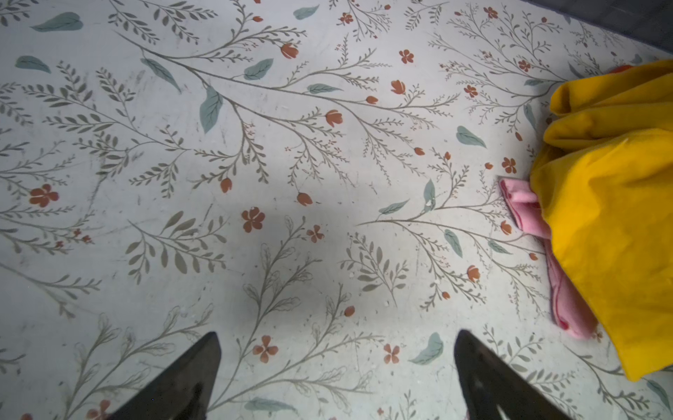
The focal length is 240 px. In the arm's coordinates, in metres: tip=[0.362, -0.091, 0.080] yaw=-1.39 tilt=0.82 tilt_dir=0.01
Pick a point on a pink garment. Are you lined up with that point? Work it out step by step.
Pink garment: at (573, 315)
Where the gripper would land if it went straight down: (317, 328)
Error right in the image: about 0.203 m
Error up in the image: about 0.004 m
Image right, in the arm's axes = (cos(yaw), sin(yaw)) = (cos(-1.39), sin(-1.39)) = (0.180, -0.984)
Image up, in the arm's axes = (-sin(yaw), cos(yaw)) = (0.984, 0.180)
Move = error right * image right + error up * image up = 0.203 * (0.180, -0.984) + 0.004 * (0.984, 0.180) = (0.040, -0.199) m
Target = tip + move = (0.362, -0.091) + (0.040, -0.199) = (0.402, -0.290) m
Distance to move = sqrt(0.040^2 + (-0.199)^2) = 0.203 m
Lined up (within 0.02 m)? 0.203 >= 0.02, so no
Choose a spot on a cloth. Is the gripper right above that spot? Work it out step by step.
Cloth: at (601, 175)
Where the gripper would land if it went straight down: (317, 328)
Error right in the image: about 0.204 m
Error up in the image: about 0.096 m
Image right, in the arm's axes = (cos(yaw), sin(yaw)) = (cos(-1.39), sin(-1.39)) = (0.180, -0.984)
Image up, in the arm's axes = (-sin(yaw), cos(yaw)) = (0.984, 0.180)
Move = error right * image right + error up * image up = 0.204 * (0.180, -0.984) + 0.096 * (0.984, 0.180) = (0.131, -0.183) m
Target = tip + move = (0.362, -0.091) + (0.131, -0.183) = (0.493, -0.274) m
Distance to move = sqrt(0.131^2 + (-0.183)^2) = 0.225 m
Lined up (within 0.02 m)? 0.225 >= 0.02, so no
